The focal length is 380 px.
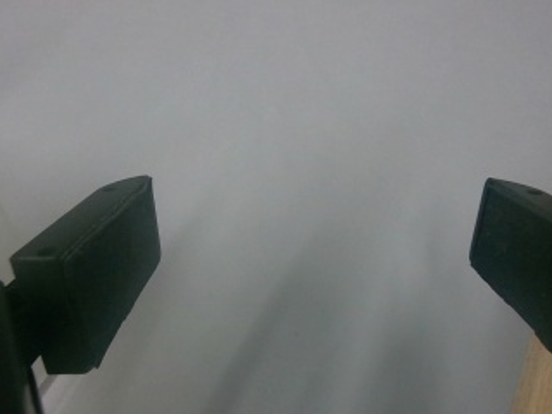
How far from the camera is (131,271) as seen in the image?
87 millimetres

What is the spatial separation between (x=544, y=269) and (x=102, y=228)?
90mm

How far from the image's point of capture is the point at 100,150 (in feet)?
0.601

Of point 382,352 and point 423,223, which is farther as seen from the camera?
point 423,223

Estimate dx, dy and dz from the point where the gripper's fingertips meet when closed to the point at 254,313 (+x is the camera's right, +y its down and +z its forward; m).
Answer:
(-0.016, 0.041, 0.023)

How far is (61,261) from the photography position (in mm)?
63

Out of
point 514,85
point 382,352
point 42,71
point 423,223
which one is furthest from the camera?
point 42,71

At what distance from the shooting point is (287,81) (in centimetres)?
19.1

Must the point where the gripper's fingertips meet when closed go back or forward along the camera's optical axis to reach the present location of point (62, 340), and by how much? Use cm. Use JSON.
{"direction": "back", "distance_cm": 3.9}

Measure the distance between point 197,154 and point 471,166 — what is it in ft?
0.389

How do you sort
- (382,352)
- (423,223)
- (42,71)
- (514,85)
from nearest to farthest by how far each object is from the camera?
(382,352) < (423,223) < (514,85) < (42,71)

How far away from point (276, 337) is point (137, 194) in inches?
2.64

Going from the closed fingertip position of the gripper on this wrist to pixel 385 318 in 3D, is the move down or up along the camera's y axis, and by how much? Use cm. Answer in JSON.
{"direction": "down", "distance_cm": 4.2}

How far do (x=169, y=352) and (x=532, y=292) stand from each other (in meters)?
0.108

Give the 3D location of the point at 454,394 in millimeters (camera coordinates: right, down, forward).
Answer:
(53, 55, 108)

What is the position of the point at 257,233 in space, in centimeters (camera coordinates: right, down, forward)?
(-0.7, 1.0, 14.7)

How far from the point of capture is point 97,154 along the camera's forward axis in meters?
0.182

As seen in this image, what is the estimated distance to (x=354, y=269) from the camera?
0.133 metres

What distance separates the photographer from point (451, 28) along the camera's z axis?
196 millimetres

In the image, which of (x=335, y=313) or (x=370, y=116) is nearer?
(x=335, y=313)

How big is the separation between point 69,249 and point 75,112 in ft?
0.532

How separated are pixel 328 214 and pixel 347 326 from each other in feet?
0.144

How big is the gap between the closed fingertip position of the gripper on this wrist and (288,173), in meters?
0.054

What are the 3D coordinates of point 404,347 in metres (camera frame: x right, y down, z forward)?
(0.041, 0.045, 0.117)

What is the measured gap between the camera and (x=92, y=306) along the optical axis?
7.1 cm

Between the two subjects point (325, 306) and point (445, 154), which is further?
point (445, 154)

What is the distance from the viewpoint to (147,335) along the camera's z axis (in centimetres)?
13.2
